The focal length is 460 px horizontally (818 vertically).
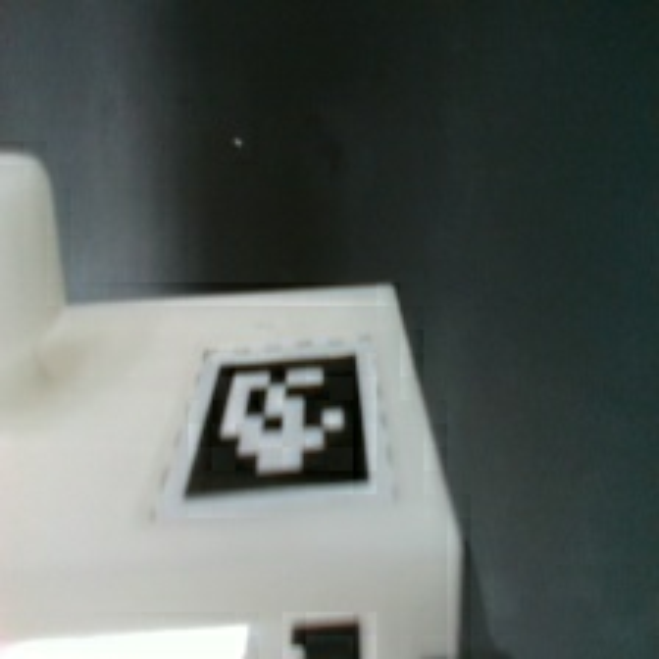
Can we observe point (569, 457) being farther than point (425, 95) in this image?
Yes

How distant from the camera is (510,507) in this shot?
0.16 metres

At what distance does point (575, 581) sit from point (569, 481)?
0.075 ft

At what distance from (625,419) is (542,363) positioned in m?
0.03

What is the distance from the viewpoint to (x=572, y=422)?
0.15 meters

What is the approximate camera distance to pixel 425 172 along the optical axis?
137 mm

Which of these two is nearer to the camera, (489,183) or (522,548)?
(489,183)

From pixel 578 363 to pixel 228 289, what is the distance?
111mm

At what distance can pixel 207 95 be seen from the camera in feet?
0.44

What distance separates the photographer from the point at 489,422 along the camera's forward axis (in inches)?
5.96

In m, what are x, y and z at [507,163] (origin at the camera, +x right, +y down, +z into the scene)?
(0.050, -0.026, 0.135)

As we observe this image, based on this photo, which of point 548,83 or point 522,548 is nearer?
point 548,83

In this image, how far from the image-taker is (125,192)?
141mm

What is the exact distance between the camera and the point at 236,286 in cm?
14.7

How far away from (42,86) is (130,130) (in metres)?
0.03

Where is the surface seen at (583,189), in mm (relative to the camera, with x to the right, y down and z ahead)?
(73, -22, 136)

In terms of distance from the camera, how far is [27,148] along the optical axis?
0.14 meters

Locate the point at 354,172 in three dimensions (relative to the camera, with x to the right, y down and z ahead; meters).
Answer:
(0.006, -0.025, 0.137)

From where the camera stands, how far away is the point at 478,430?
15.2 cm

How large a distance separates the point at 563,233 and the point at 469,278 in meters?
0.03
